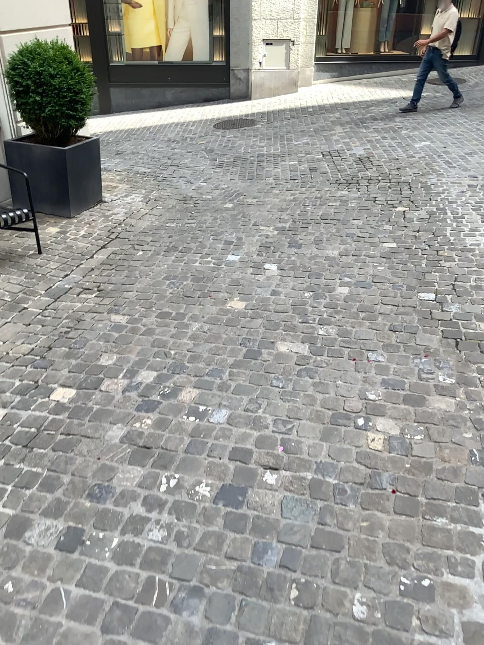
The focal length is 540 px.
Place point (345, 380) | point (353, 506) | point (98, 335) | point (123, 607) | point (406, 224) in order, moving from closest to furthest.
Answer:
point (123, 607) → point (353, 506) → point (345, 380) → point (98, 335) → point (406, 224)

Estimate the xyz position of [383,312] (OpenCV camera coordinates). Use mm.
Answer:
(822, -18, 3096)

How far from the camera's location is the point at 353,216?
467 centimetres

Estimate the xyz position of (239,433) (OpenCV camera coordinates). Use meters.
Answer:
(-0.01, 0.49, 2.23)

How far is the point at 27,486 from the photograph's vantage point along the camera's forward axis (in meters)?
2.00

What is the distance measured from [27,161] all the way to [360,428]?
149 inches

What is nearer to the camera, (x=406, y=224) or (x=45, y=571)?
(x=45, y=571)

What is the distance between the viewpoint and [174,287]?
3.55 meters

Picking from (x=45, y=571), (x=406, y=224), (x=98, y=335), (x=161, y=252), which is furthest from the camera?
(x=406, y=224)

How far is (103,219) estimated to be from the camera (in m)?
4.83

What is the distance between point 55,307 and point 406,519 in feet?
8.01

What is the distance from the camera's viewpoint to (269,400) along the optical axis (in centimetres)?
242

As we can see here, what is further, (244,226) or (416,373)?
(244,226)

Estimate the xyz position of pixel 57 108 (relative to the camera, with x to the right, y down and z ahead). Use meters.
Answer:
(-1.53, -1.73, 4.48)

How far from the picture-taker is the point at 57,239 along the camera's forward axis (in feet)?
14.4

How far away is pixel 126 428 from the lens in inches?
89.8

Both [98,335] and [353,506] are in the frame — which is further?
[98,335]

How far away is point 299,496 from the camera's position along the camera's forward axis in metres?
1.91

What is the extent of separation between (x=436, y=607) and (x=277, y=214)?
376cm

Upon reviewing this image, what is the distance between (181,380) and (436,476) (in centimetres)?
121

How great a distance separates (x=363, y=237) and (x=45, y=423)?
2830mm

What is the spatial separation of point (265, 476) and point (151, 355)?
105 cm

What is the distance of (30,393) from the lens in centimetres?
255
